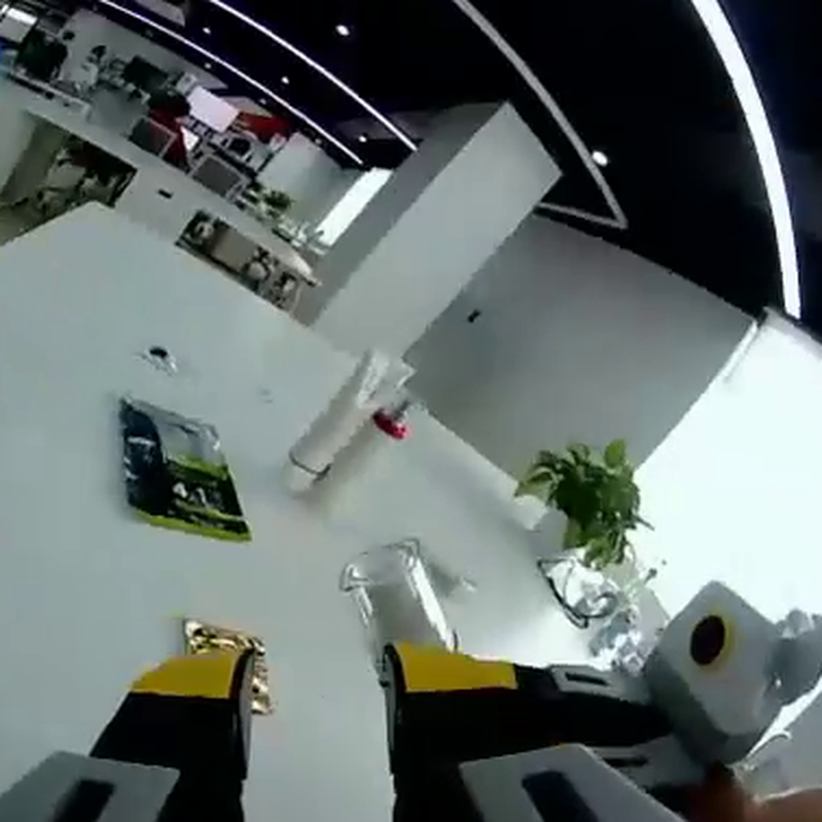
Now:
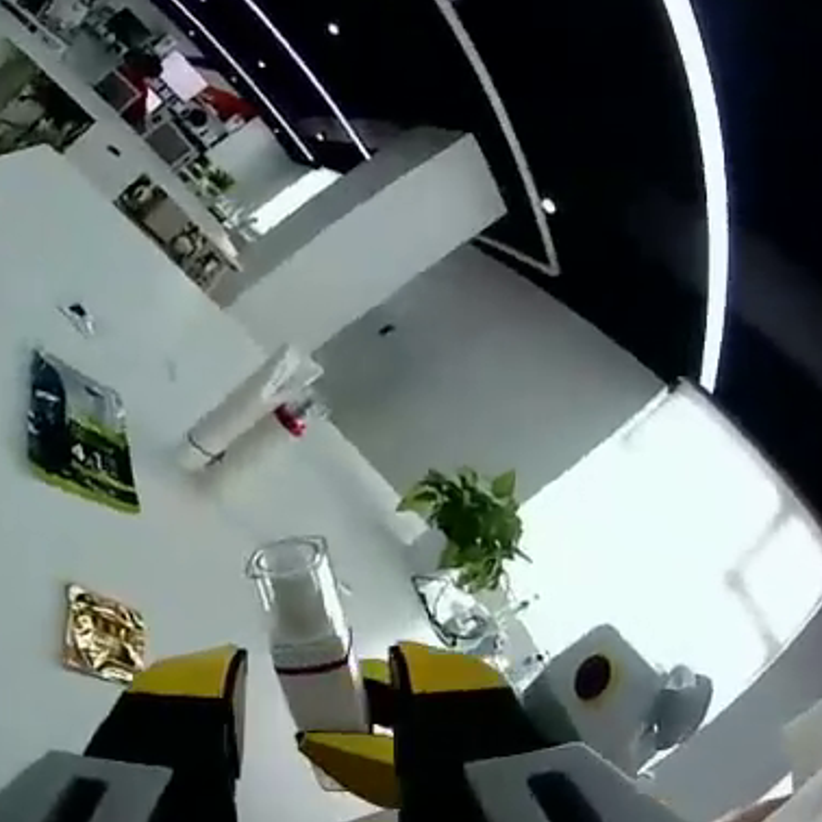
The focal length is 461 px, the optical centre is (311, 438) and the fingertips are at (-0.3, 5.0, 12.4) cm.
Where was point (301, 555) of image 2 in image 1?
[394, 560]
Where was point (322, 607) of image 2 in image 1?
[423, 611]
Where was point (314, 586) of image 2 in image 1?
[411, 590]
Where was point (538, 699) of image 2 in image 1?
[655, 671]
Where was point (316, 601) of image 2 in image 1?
[415, 605]
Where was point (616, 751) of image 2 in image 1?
[739, 712]
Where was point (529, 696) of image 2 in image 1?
[648, 670]
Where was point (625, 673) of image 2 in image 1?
[739, 628]
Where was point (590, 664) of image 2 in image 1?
[704, 626]
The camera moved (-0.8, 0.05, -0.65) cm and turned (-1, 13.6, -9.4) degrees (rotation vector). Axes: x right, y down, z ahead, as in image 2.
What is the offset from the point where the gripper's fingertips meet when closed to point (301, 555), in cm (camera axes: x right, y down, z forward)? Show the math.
In image 1: (394, 560)
Lens distortion: too large to triangulate
Depth: about 14.8 cm
Right of the camera = (x - centre x) * depth / focal length = (301 - 311) * 14.8 / 461 = -0.3 cm
Down from the camera = (y - centre y) * depth / focal length = (555 - 438) * 14.8 / 461 = 3.8 cm
Offset = (right, down, depth) - fingertips = (-0.3, 3.8, 14.8) - (-0.3, 5.0, 12.4) = (0.0, -1.2, 2.4) cm
Would closing now pinch that exact spot? no
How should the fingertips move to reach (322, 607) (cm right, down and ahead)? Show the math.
In image 1: (423, 611)
Lens distortion: too large to triangulate
Depth: about 14.4 cm
Right of the camera: about 0.4 cm
Down from the camera: about 5.5 cm
Offset = (right, down, depth) - fingertips = (0.4, 5.5, 14.4) - (-0.3, 5.0, 12.4) = (0.7, 0.5, 2.0) cm
Would closing now pinch that exact spot? no
